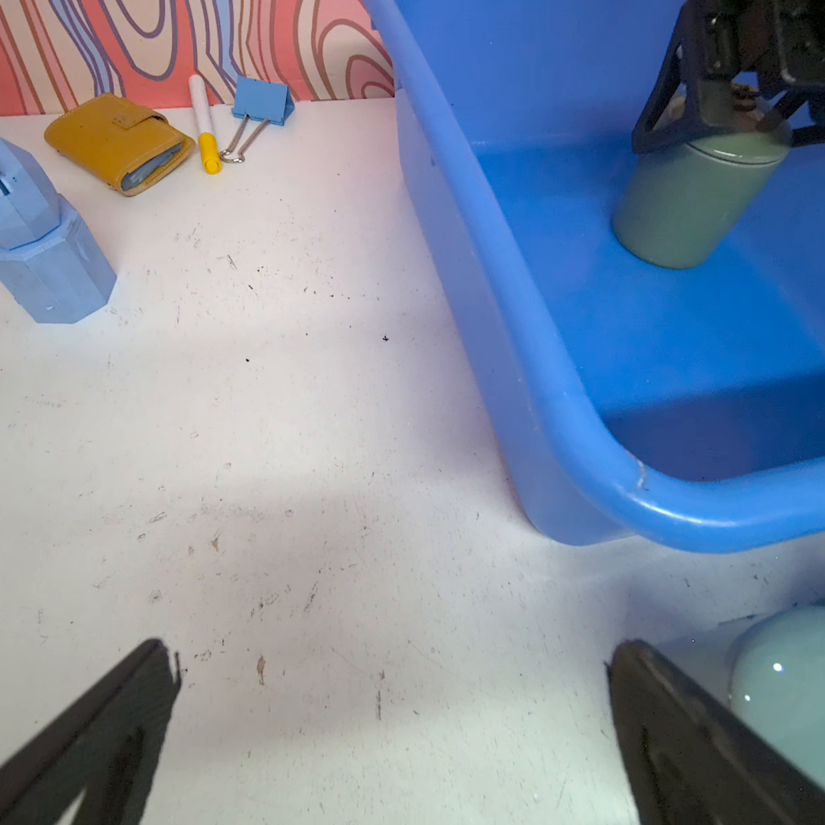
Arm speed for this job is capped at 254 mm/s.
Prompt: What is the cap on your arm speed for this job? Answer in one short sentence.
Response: My arm speed is capped at 254 mm/s.

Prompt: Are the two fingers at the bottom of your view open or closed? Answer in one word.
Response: Open

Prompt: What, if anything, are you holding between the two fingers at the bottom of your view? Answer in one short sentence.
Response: I'm not holding anything between them.

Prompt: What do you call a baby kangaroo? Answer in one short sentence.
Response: A baby kangaroo is called a joey.

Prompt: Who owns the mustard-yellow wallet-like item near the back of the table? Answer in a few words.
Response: I can't tell from the photo.

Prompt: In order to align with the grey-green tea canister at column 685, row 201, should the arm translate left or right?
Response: Right.

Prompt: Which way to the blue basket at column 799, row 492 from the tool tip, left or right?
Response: Right.

